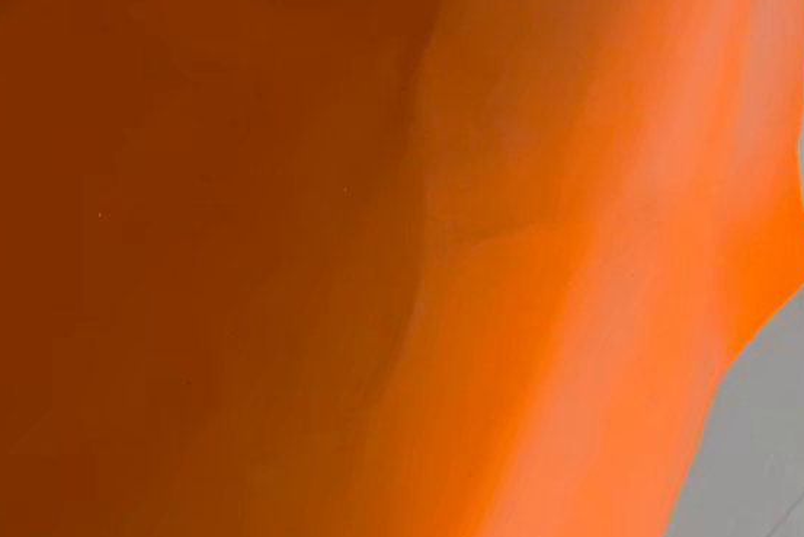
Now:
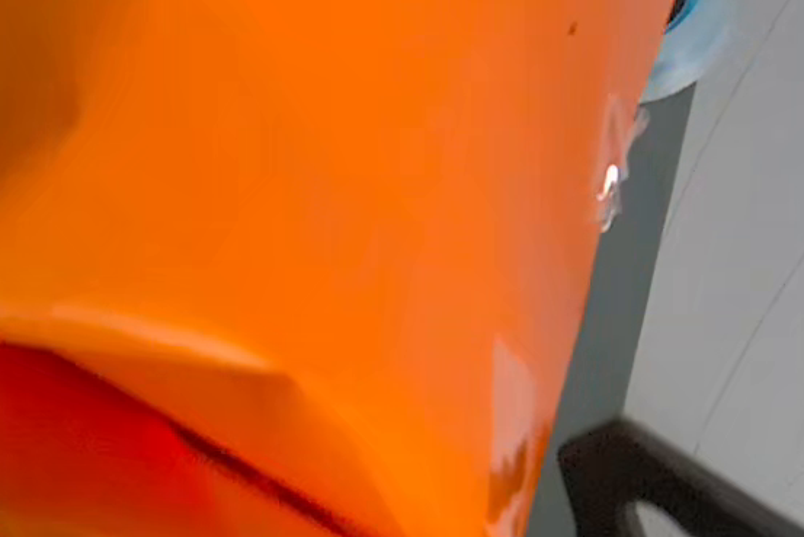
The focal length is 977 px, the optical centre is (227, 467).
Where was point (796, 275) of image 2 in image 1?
out of view
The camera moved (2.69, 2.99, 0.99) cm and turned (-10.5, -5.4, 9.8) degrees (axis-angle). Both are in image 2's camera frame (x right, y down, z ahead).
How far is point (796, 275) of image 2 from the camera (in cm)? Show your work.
In image 1: out of view, so can't triangulate
Estimated depth ≈ 64.2 cm
